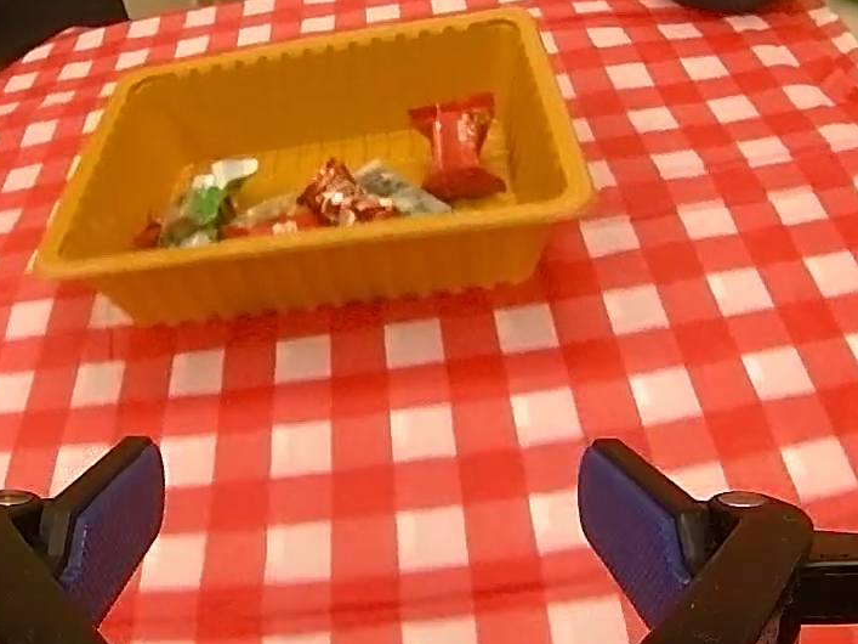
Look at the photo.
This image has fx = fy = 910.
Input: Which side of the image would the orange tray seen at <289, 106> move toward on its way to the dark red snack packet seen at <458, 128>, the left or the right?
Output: right
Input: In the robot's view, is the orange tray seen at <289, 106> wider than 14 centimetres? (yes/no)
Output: yes
